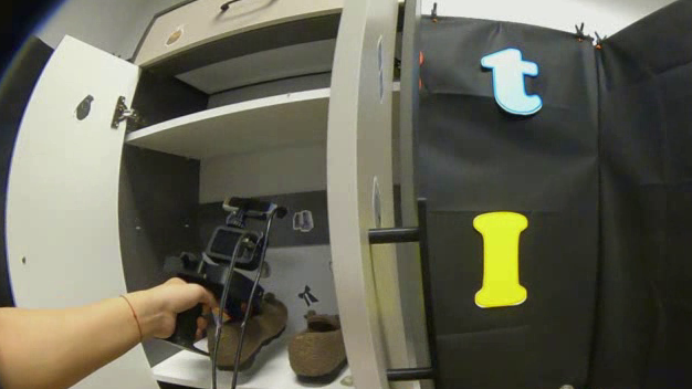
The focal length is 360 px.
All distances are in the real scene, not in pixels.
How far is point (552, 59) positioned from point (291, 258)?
3.690 ft

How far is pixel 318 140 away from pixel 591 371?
3.942ft

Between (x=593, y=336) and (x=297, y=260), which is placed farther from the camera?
(x=593, y=336)

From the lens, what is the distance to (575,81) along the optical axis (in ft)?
3.334

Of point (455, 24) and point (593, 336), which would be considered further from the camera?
point (455, 24)

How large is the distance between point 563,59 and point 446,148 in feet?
2.021

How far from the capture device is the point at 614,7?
1.048m

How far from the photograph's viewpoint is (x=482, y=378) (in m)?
0.915

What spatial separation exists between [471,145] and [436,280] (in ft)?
1.564

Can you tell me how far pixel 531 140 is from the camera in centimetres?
100.8

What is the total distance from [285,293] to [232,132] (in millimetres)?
395

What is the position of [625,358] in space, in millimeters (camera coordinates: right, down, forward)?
(817, 575, 718)

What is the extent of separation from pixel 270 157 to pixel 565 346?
1.102 meters

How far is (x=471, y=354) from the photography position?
0.931 metres

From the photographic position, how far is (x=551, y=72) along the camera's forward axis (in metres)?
1.034

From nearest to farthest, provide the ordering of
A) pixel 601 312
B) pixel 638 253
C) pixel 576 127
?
pixel 638 253, pixel 601 312, pixel 576 127

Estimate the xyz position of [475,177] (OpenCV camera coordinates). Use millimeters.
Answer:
(386, -63, 1014)

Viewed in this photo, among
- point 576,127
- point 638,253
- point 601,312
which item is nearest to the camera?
point 638,253

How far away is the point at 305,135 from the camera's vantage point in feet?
2.261

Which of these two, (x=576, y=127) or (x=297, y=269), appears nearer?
(x=297, y=269)

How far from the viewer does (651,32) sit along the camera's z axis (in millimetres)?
677

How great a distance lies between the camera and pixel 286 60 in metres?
0.658

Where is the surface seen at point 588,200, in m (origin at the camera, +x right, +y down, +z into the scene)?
(0.772, 0.002, 0.948)
